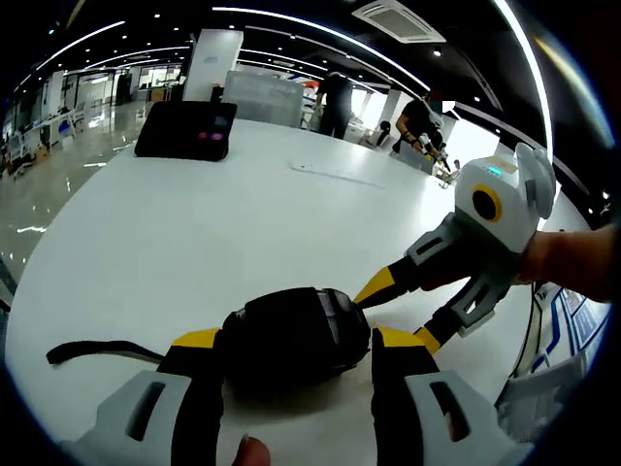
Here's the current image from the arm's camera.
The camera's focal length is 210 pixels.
the point at (272, 262) camera depth (inches): 9.1
the point at (238, 125)–the point at (277, 252) distance (inches): 28.7
the point at (210, 183)/the point at (281, 153) closer to camera: point at (210, 183)
dist the point at (210, 183) to the point at (194, 91) (inches): 215.3
the point at (436, 339) ↔ the point at (281, 153) distance (inches): 22.3
the point at (194, 91) vs the point at (238, 125) nearer: point at (238, 125)
which nearer the point at (436, 339) or the point at (277, 252): point at (436, 339)
